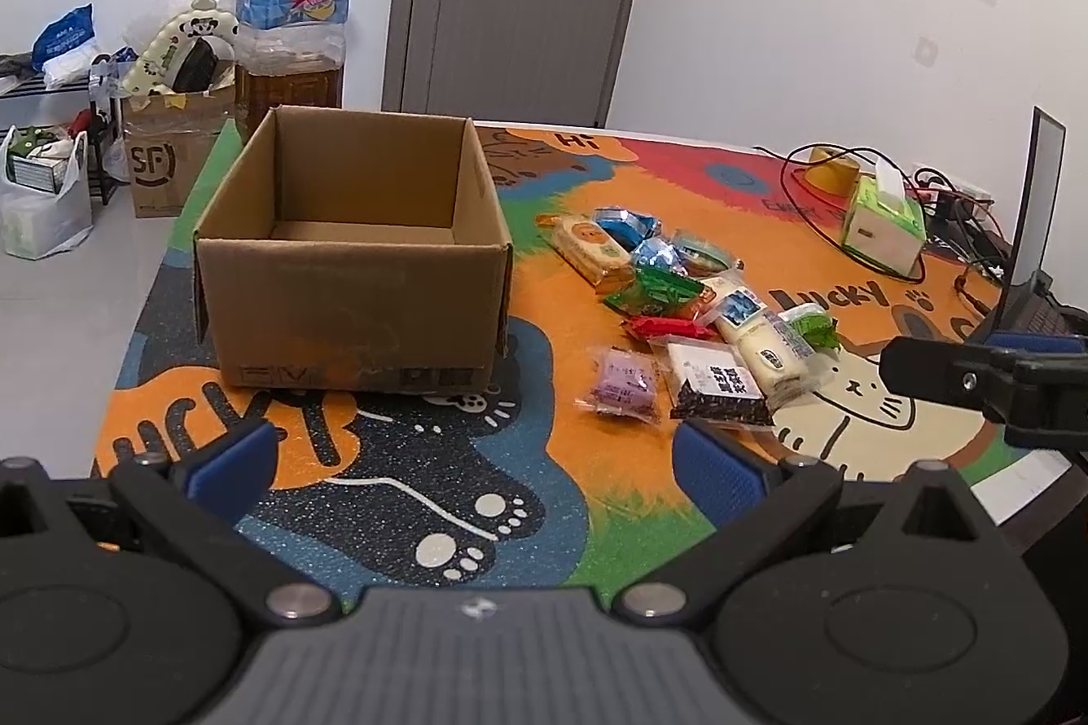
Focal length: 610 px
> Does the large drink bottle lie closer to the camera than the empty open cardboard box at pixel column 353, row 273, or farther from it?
farther
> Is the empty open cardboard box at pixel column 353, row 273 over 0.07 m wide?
Yes.
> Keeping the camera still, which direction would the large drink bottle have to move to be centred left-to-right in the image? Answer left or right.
right
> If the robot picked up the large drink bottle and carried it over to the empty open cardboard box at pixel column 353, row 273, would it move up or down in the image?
down
